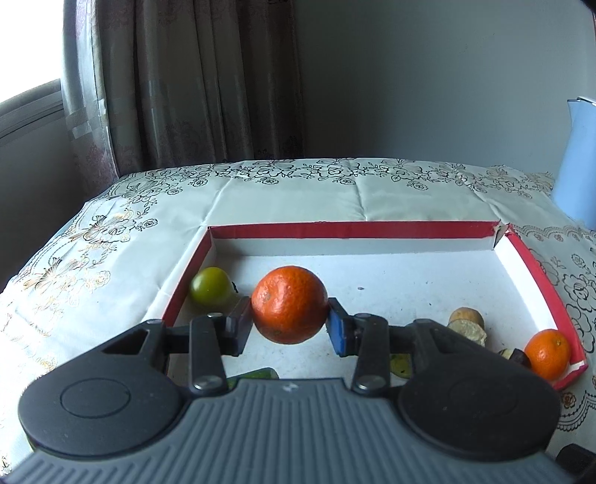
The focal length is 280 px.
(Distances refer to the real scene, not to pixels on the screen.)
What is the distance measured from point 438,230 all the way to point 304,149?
1.049 meters

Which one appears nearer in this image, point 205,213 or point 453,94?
point 205,213

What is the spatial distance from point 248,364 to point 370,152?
1.062m

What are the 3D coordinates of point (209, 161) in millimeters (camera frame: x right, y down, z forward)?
(-233, -216, 761)

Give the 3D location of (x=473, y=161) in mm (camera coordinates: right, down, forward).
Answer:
(689, -279, 854)

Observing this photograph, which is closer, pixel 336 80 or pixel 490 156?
pixel 490 156

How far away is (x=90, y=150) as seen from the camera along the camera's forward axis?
0.518m

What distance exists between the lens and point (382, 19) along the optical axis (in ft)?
2.506

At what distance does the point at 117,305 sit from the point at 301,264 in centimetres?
18.3

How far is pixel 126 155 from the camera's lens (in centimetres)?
54.2

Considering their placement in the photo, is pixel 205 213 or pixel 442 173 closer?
pixel 205 213

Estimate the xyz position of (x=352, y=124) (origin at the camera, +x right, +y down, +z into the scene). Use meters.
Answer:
(0.254, -0.456, 1.055)

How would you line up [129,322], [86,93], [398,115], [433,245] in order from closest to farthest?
[129,322] < [433,245] < [86,93] < [398,115]

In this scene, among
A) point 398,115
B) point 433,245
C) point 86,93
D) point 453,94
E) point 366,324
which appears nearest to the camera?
point 366,324

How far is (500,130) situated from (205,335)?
1.093 metres

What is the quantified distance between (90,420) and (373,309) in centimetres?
20.3

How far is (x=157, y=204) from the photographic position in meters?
0.390

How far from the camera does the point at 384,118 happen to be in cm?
97.4

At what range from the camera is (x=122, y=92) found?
47.7 centimetres

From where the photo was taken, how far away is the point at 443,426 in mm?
40

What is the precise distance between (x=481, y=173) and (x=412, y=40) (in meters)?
0.656

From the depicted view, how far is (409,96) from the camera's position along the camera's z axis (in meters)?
0.879

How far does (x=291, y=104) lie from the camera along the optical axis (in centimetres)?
111.0
